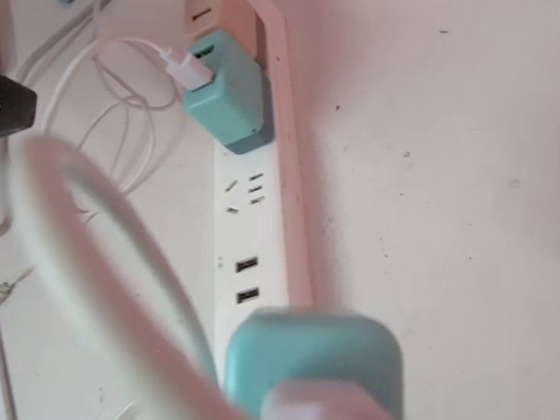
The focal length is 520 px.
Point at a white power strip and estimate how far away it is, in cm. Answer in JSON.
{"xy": [261, 240], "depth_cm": 25.1}
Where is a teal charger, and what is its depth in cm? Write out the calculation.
Position in the image: (225, 105)
Edge pixels: (194, 117), (254, 61)
Span in the image = sqrt((254 - 194)^2 + (117 - 61)^2) = 82 px
Physical span: about 4.1 cm
Distance from the camera = focal length * physical span / span in the image = 520 * 4.1 / 82 = 26.0 cm
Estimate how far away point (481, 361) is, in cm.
20.2
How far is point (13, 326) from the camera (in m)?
0.35
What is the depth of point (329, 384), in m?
0.07
